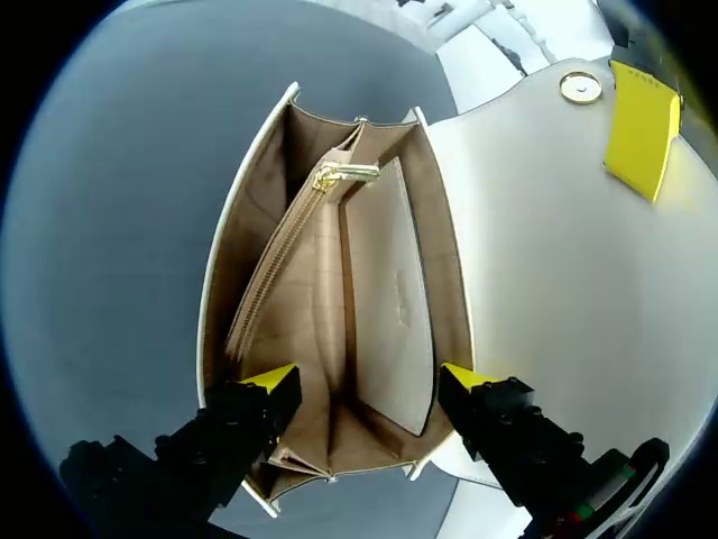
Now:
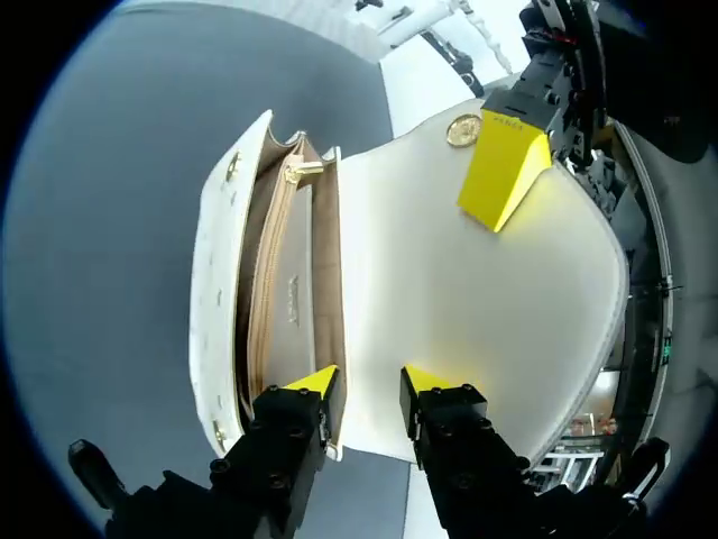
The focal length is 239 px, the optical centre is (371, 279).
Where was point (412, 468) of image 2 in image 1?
[459, 488]
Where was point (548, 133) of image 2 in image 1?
moved
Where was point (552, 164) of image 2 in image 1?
moved
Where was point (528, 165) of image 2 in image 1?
moved
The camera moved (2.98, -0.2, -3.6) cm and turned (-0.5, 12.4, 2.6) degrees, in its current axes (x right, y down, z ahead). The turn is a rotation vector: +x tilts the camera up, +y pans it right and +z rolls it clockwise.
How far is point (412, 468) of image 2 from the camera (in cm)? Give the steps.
Match in image 1: (459, 488)
Lens distortion: too large to triangulate
Depth by eye ≈ 34.7 cm
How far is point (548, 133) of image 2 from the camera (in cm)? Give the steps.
Match in image 1: it moved, so can't triangulate
Depth by eye ≈ 5.1 cm
